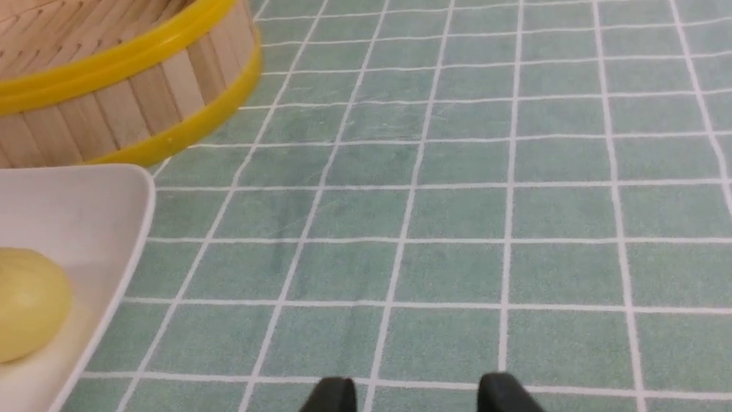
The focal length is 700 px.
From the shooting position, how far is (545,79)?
1.354 ft

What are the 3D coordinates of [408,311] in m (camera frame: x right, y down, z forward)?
(0.018, 0.044, 0.289)

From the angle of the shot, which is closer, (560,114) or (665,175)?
(665,175)

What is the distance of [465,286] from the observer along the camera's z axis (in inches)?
11.63

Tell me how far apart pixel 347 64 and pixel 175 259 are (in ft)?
0.62

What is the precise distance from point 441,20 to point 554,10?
0.08m

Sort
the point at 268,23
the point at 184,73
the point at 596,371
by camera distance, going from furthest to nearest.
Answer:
the point at 268,23 > the point at 184,73 > the point at 596,371

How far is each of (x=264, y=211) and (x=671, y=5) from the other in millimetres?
299

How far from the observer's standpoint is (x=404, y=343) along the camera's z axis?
10.88 inches

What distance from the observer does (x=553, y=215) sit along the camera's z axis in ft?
1.05

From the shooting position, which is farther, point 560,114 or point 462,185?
point 560,114

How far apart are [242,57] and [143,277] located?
6.63 inches

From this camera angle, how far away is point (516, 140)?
1.215 ft

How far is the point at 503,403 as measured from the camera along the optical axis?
0.10m

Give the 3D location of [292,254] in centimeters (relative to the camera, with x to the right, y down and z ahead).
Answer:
(-3.4, 2.3, 32.7)

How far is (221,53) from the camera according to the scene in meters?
0.42

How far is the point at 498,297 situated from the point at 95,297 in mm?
177

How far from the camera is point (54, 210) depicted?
36.2cm

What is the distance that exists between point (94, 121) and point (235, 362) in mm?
170

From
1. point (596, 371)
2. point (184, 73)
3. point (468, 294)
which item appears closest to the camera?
point (596, 371)

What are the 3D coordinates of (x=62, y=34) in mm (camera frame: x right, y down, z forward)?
(-207, -117, 496)

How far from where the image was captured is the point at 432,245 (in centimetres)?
31.8

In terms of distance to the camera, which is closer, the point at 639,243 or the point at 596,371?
the point at 596,371
